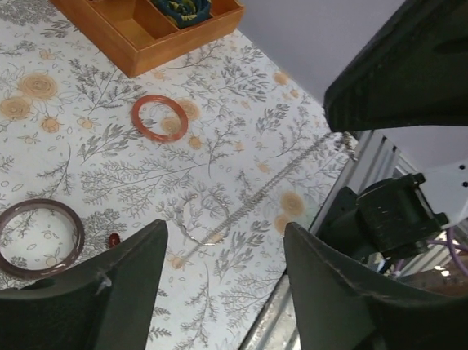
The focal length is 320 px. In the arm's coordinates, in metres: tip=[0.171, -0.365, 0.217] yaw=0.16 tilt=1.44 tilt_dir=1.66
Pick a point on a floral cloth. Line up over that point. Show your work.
Floral cloth: pixel (52, 135)
Going straight down, the gripper lands at: (130, 309)
Offset right in the image ≈ -0.115 m
Offset up in the image ≈ 0.175 m
Image right, in the arm's axes = (cos(yaw), sin(yaw)) = (cos(0.16), sin(0.16)) = (0.987, 0.159)
Image up, in the arm's axes = (-sin(yaw), cos(yaw)) = (-0.159, 0.987)
Move = offset right × image right + offset up × image up = -0.115 × (0.987, 0.159) + 0.175 × (-0.159, 0.987) = (-0.141, 0.154) m
New position = tip + move = (0.171, -0.365) + (-0.141, 0.154) = (0.030, -0.211) m
Length of the move = √((-0.141)² + 0.154²) = 0.209 m
Already lined up (within 0.02 m)? 0.209 ≥ 0.02, so no
